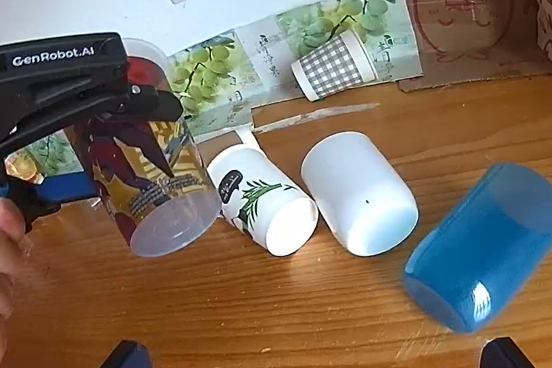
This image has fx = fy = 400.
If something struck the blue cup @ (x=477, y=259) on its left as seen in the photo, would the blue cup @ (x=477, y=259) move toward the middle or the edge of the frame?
the edge
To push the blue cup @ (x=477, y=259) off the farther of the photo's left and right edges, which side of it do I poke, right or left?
right
